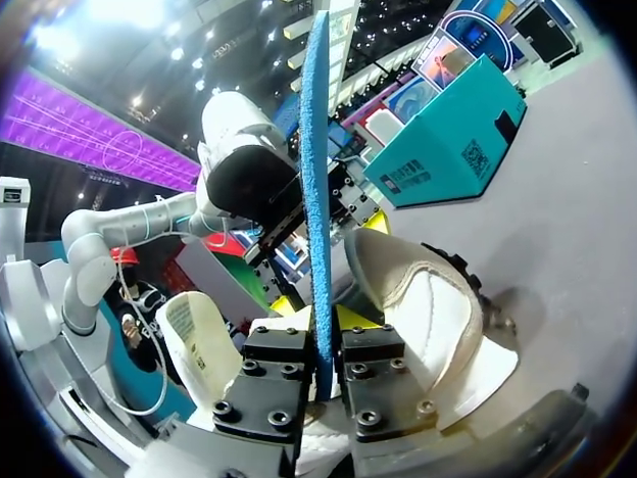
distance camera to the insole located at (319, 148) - 73mm
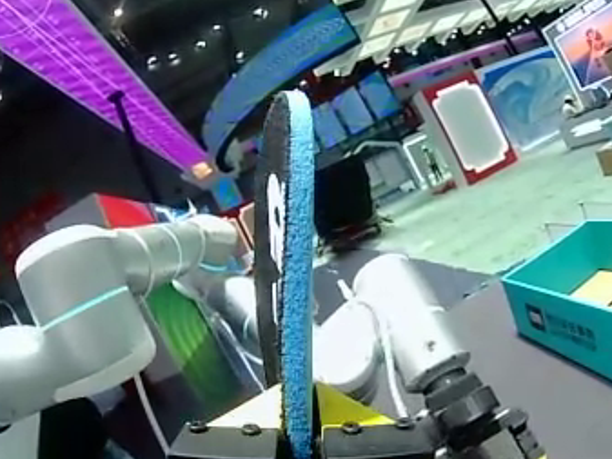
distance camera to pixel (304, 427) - 87mm
